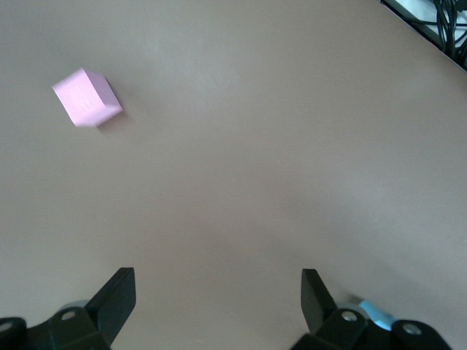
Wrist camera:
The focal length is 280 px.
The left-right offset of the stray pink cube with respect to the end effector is 8.7 in to the left.
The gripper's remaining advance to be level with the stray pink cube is 11.3 in.
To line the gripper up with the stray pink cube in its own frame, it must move 6.4 in up.
